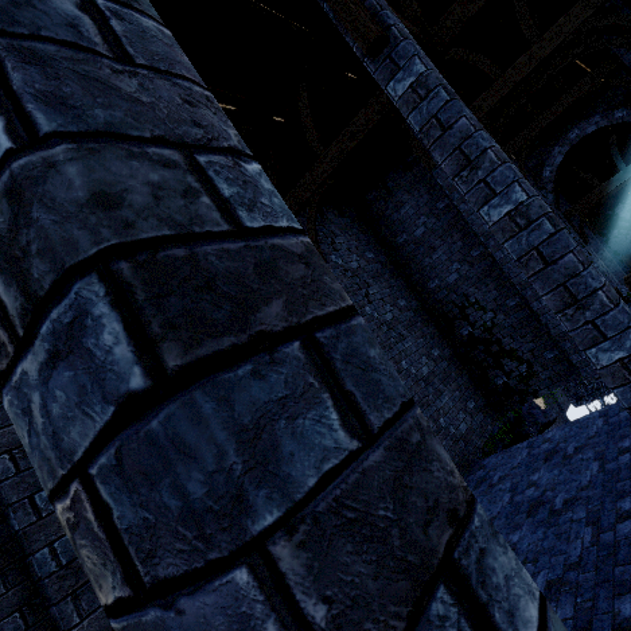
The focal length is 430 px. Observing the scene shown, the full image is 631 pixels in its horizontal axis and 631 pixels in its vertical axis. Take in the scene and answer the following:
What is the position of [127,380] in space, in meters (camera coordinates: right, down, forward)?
(-0.23, 0.08, 0.57)

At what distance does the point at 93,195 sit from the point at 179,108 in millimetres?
329

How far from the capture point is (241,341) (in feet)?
2.05

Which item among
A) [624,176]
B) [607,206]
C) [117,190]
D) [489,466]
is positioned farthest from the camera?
[607,206]

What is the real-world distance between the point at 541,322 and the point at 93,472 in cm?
1111

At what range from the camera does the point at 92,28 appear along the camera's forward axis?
81 centimetres

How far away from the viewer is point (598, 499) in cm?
518

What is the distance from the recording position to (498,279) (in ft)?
34.3

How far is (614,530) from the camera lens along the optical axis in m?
4.50

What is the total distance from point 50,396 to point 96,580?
30cm

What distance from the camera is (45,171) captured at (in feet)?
2.05

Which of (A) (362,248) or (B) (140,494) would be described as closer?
(B) (140,494)

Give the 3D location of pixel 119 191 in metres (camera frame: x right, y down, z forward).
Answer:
(-0.28, -0.18, 0.64)

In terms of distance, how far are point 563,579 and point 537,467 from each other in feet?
9.63

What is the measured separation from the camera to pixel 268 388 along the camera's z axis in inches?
24.1

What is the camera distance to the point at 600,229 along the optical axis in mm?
23317

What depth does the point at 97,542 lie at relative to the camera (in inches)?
27.2

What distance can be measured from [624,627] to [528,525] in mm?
2319

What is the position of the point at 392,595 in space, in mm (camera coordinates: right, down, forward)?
(101, 356, 565)

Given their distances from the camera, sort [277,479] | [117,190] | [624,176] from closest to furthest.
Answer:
[277,479] < [117,190] < [624,176]

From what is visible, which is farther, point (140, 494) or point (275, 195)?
point (275, 195)

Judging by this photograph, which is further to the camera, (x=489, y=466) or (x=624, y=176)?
(x=624, y=176)

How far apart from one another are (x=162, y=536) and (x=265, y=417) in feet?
0.61
